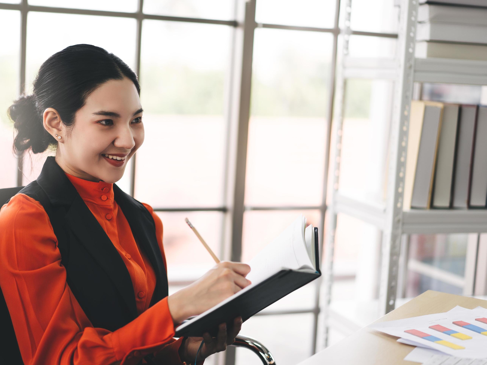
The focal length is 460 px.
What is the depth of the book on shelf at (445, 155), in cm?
151.4
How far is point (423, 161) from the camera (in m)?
1.50
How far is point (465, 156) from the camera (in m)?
1.53
